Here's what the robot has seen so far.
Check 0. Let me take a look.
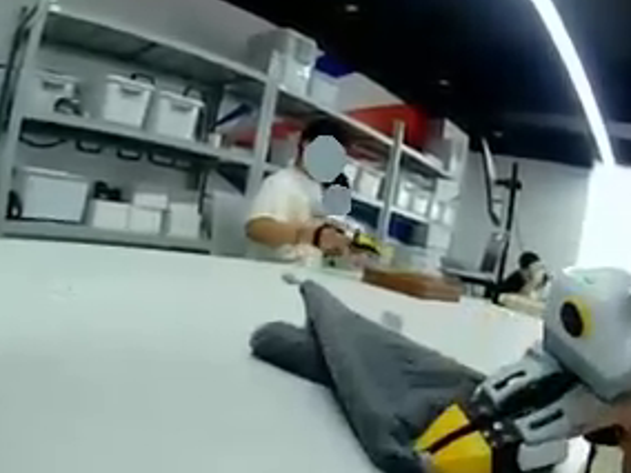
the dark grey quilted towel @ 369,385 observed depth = 0.360m
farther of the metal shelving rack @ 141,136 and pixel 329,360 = The metal shelving rack @ 141,136
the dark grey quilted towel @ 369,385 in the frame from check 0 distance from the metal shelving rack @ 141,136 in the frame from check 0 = 2.295m
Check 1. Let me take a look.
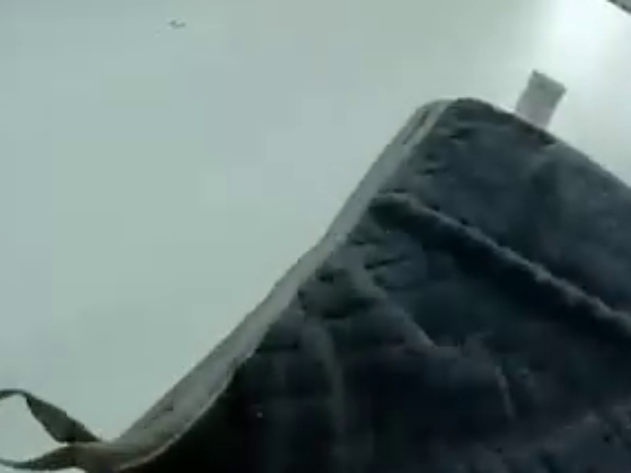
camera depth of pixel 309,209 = 0.240m
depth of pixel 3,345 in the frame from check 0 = 0.320m
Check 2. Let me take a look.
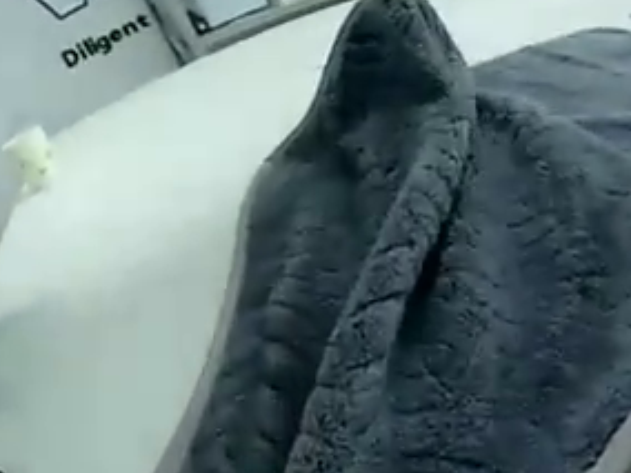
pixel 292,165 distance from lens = 0.327m
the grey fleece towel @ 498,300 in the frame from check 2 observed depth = 0.173m
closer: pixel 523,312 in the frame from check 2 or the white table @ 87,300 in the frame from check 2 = Pixel 523,312 in the frame from check 2
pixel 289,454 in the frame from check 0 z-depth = 0.266m
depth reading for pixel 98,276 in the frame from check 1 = 0.193m
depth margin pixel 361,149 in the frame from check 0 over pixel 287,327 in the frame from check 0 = 3.835m
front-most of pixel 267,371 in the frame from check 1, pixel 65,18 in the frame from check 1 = Pixel 267,371 in the frame from check 1
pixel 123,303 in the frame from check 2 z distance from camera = 0.270m
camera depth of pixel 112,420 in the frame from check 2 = 0.188m
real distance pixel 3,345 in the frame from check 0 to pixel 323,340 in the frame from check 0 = 0.296m
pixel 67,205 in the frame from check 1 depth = 0.222m
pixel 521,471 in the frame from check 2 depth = 0.117m
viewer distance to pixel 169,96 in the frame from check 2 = 0.797m
